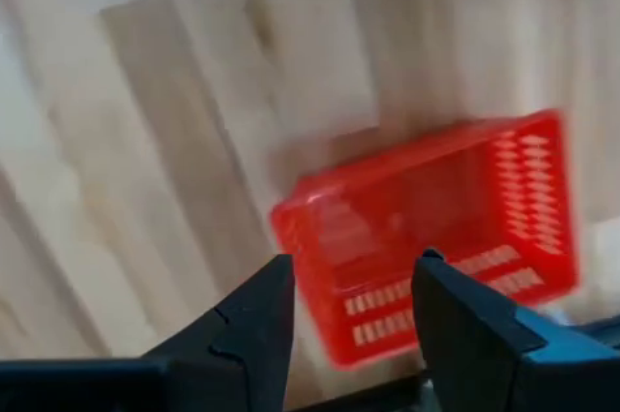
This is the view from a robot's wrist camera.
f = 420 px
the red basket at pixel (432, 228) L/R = right
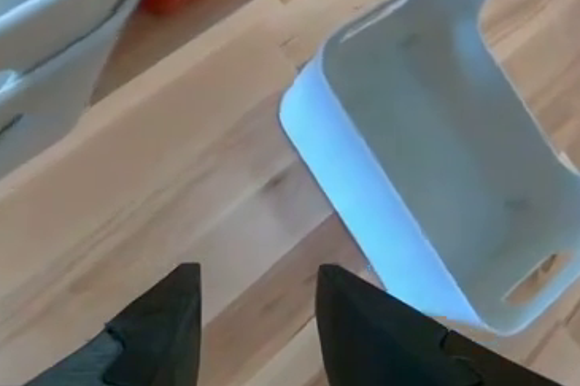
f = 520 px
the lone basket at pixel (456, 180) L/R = right
